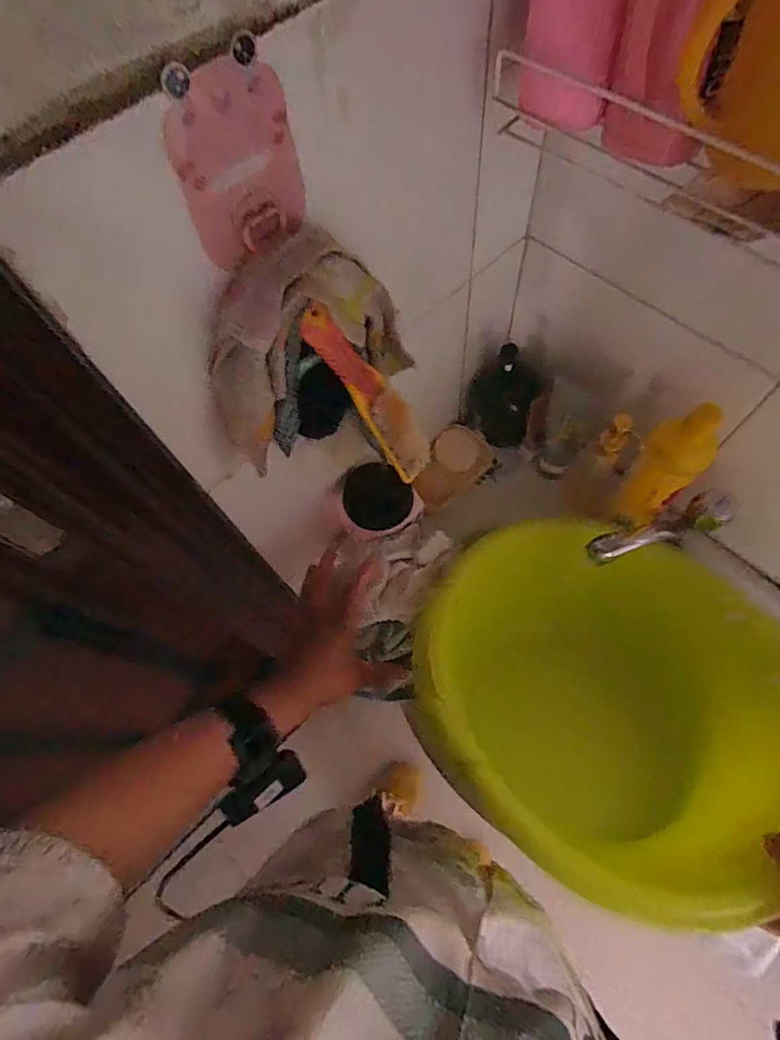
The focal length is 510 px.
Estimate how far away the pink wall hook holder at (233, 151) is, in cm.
27.2
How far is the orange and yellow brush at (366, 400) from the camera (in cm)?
37.0
